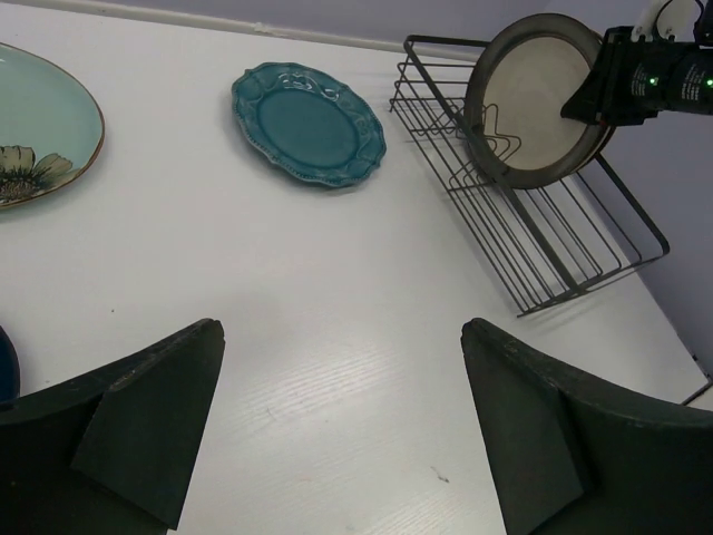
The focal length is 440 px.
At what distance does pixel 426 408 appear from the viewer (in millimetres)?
445

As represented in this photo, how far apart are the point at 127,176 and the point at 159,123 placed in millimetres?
84

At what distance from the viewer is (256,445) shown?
1.187 ft

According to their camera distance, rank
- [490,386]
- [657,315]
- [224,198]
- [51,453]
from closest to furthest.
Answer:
[51,453], [490,386], [224,198], [657,315]

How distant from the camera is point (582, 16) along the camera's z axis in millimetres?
795

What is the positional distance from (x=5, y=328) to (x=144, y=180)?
0.180m

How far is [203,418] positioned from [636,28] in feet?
1.778

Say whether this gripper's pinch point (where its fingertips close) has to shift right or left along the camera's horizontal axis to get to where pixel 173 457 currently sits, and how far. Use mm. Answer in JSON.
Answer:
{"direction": "left", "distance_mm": 41}

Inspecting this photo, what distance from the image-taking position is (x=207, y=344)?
5.26 inches

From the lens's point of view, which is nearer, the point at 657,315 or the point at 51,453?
the point at 51,453

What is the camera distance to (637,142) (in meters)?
0.756

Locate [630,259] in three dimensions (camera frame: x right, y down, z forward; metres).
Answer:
(0.477, -0.026, 0.762)

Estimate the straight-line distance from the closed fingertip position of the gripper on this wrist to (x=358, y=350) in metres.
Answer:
0.300

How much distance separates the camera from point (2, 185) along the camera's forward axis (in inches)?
14.32

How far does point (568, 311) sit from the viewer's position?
2.007 feet

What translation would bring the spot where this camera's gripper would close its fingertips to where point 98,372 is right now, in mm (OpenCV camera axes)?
(-52, 6, -54)

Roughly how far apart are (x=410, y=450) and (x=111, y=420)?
37.5 cm

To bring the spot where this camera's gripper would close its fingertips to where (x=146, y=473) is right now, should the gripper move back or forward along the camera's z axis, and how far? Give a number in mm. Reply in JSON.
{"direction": "back", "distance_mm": 54}

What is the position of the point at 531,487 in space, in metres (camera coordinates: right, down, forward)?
(0.036, 0.045, 0.091)

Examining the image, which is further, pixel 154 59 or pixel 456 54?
pixel 456 54

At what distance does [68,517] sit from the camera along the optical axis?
7.3 cm

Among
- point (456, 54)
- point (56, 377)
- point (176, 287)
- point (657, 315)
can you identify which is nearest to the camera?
point (56, 377)

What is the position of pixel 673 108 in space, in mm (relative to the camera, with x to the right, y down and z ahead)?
(310, -163, 426)

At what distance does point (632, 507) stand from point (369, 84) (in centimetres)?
69.1

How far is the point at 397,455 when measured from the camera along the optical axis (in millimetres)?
408

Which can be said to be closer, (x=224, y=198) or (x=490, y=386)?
(x=490, y=386)

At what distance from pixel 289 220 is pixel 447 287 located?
20.7 cm
